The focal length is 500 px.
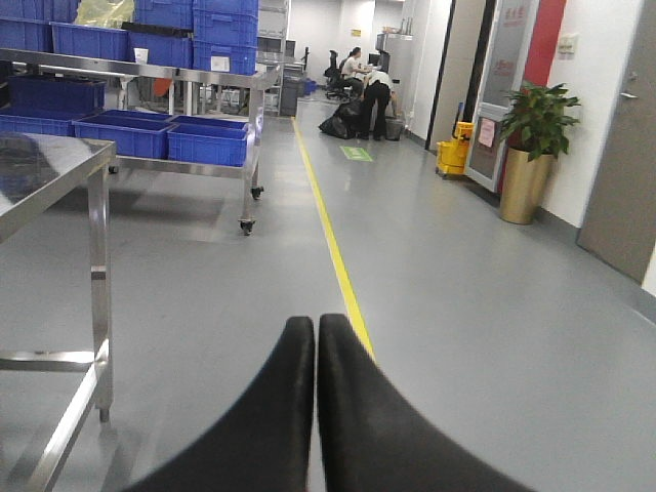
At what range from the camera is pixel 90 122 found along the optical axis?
2.81 m

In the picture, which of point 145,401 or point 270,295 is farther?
point 270,295

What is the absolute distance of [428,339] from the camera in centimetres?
204.0

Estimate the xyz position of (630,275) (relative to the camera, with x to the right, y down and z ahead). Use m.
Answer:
(1.776, 0.291, 2.919)

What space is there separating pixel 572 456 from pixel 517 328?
0.76 metres

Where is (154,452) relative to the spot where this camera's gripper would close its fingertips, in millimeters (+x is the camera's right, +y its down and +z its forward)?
(-427, 563, 1204)

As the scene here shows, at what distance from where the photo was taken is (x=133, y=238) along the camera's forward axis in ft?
8.73

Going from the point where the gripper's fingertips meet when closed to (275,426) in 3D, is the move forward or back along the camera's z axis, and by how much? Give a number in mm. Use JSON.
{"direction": "back", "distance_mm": 49}

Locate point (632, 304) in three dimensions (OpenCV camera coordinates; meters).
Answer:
(1.606, 0.414, 2.621)

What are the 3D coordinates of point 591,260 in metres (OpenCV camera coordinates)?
(1.696, 0.229, 3.182)

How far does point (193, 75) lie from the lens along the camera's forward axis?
8.422ft

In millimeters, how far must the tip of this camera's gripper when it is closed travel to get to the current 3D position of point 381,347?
1885

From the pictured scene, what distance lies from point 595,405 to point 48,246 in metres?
2.39

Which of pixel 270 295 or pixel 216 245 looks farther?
pixel 216 245

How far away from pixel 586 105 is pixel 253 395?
387.6 cm

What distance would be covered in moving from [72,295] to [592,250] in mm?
2970

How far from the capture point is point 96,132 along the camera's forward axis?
8.742 ft

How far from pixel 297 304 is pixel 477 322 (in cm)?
78.7

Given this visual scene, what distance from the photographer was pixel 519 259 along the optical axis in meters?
3.05

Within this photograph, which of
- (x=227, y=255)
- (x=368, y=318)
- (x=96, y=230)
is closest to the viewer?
(x=96, y=230)

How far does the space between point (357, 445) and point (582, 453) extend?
1.77 m

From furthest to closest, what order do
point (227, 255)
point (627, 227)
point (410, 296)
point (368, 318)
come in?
point (627, 227) > point (227, 255) > point (410, 296) > point (368, 318)

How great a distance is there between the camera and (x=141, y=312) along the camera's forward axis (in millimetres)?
1977

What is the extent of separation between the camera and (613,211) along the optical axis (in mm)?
3086

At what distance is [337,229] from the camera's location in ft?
10.46

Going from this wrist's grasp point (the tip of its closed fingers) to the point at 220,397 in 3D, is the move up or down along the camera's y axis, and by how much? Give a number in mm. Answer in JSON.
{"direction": "down", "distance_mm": 500}

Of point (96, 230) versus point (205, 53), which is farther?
point (205, 53)
